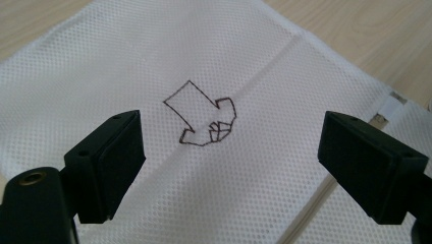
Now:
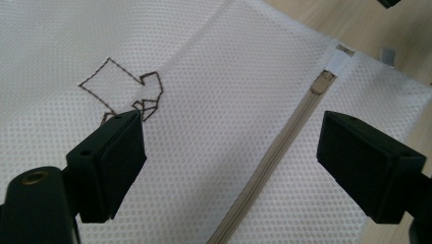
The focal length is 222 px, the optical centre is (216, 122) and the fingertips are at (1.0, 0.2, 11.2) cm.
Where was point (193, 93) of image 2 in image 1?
[262, 121]
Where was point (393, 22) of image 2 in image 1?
out of view
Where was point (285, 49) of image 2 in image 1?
[343, 90]
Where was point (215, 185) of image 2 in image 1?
[273, 210]
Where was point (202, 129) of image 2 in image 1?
[268, 155]
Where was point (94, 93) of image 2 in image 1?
[175, 109]
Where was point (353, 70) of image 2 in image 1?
[404, 117]
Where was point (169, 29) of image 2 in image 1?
[242, 61]
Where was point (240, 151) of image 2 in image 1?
[300, 178]
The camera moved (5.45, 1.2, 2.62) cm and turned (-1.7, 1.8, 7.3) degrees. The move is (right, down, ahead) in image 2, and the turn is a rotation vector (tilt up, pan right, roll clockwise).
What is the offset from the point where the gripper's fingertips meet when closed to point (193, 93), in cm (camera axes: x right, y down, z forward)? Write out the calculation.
Match in image 1: (262, 121)
Lens distortion: small
Corrected for the turn = (262, 121) rotated by (1.7, -1.8, -7.3) degrees = (254, 109)
Disparity in x = 254 - 193 = 61 px
Pixels from centre = 254 - 216 = 38 px
Depth = (focal length * move right - pixels from centre * move ahead) / disparity = (222 * 5.45 - 38 * 2.62) / 61 = (1209.9 - 99.56) / 61 = 1110.34 / 61 = 18.2 cm
Right of the camera = (x - centre x) * depth / focal length = (193 - 216) * 18.2 / 222 = -1.9 cm
Down from the camera = (y - centre y) * depth / focal length = (93 - 122) * 18.2 / 222 = -2.4 cm
Offset = (right, down, depth) - fingertips = (-1.9, -2.4, 18.2) - (1.0, 0.2, 11.2) = (-2.9, -2.6, 7.0) cm
Between the fingers? no
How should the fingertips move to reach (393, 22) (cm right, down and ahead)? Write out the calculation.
Match in image 1: out of view, so can't triangulate
Estimated depth ≈ 21.7 cm
Right of the camera ≈ 17.6 cm
Down from the camera ≈ -9.8 cm
Offset = (right, down, depth) - fingertips = (17.6, -9.8, 21.7) - (1.0, 0.2, 11.2) = (16.6, -10.0, 10.5) cm
Between the fingers? no
